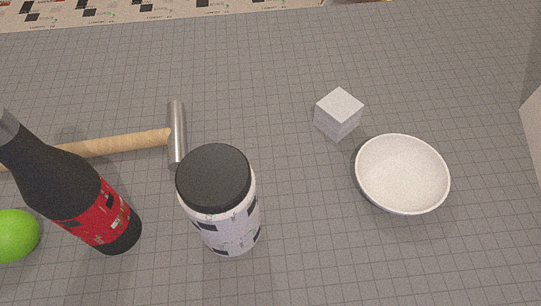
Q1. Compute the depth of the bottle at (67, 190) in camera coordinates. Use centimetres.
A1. 29.1cm

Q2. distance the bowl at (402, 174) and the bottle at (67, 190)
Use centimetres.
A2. 38.8cm

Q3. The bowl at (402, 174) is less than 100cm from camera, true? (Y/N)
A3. Y

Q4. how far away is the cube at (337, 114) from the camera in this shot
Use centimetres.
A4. 45.6cm

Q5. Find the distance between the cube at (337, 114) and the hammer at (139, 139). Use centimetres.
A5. 27.6cm

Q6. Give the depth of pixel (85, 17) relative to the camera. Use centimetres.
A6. 192.2cm

